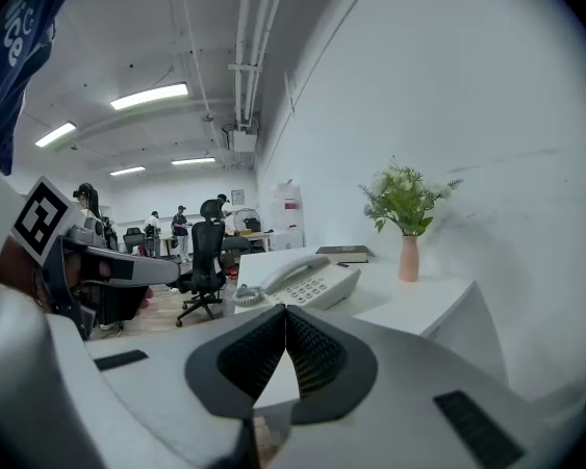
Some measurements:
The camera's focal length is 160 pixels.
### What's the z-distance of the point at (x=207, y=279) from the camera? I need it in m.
1.41

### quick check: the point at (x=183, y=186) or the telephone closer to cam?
telephone

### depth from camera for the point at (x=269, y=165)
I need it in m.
3.03

